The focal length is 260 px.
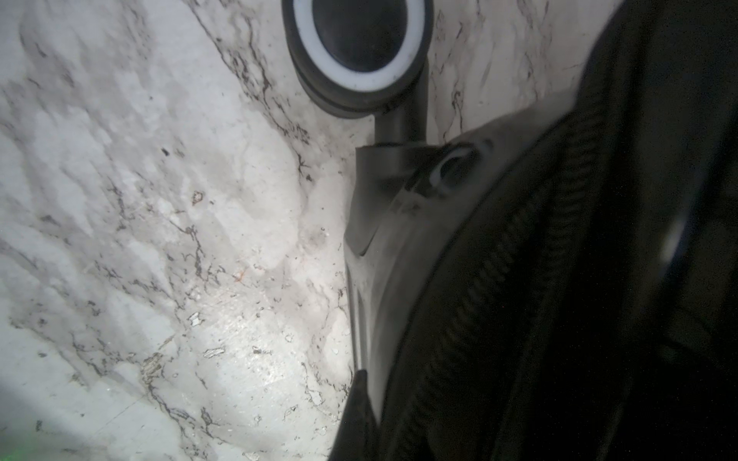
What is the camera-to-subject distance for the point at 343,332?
17.6 cm

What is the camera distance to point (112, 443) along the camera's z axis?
15.0 centimetres

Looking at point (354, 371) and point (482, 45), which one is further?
point (354, 371)

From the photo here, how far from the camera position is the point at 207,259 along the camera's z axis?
138 millimetres

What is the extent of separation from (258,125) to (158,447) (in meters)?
0.192

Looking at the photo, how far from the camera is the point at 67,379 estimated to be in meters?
0.133

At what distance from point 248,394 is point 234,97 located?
0.164m

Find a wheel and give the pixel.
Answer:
(357, 47)

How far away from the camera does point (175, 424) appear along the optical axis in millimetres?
158

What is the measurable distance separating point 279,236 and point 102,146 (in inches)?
3.27

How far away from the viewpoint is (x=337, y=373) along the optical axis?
18.3 cm

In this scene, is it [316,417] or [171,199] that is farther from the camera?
[316,417]

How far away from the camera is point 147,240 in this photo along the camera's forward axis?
0.417 ft

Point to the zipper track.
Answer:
(499,279)

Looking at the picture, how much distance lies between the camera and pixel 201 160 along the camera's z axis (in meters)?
0.126

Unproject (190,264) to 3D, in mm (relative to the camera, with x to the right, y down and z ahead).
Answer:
(-95, 15, 136)

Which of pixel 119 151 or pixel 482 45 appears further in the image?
pixel 482 45

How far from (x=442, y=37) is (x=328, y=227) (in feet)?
0.395

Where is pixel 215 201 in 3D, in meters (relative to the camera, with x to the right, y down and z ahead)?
(-0.080, -0.015, 0.132)
